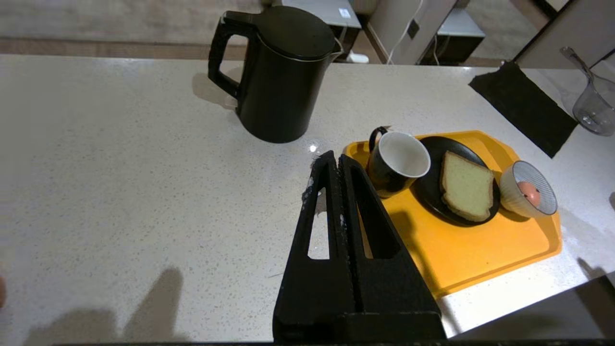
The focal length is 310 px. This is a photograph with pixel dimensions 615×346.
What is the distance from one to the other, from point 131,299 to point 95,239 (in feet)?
0.329

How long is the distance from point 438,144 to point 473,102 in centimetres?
23.7

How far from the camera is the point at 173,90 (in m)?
0.586

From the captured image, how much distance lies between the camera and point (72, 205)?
43.8cm

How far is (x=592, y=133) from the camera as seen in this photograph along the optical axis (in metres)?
0.891

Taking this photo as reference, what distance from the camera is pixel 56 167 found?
45.9cm

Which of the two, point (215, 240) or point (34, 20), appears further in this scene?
point (34, 20)

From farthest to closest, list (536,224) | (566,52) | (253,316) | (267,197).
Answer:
(566,52)
(536,224)
(267,197)
(253,316)

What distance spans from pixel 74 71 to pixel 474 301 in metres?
0.805

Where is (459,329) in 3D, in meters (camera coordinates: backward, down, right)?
(-0.481, 0.240, 0.235)

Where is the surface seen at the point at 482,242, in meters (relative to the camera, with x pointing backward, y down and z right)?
(-0.584, 0.125, 0.329)

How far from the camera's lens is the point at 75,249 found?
0.412 metres

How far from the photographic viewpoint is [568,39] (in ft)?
4.540

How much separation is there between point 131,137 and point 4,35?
178.8 centimetres

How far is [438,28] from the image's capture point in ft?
5.992

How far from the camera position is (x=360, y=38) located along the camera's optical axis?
7.633 feet

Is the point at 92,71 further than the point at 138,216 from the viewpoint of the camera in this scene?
Yes

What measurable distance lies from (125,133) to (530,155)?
2.892 ft

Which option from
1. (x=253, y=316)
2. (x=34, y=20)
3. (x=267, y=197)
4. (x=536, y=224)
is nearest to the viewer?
(x=253, y=316)

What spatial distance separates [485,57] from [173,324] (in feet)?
9.653

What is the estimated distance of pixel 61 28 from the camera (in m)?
1.699

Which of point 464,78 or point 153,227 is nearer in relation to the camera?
point 153,227

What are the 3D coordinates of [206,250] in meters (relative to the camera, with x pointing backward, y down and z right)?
(-0.456, 0.109, -0.150)
